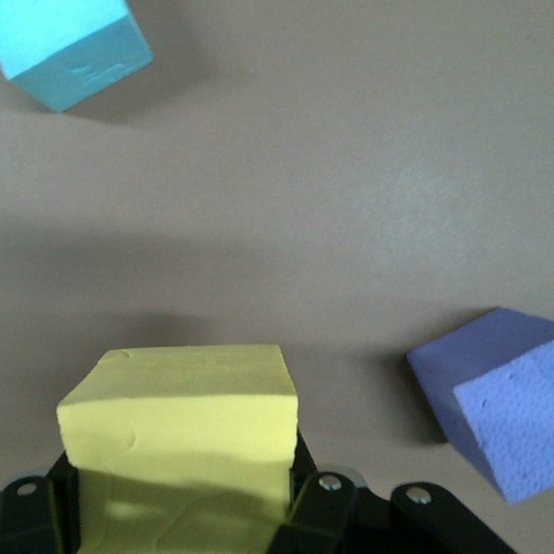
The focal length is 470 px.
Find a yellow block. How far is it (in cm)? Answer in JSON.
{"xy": [179, 435], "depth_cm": 12.1}
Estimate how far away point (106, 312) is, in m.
0.272
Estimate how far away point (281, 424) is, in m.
0.120
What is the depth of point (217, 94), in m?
0.261
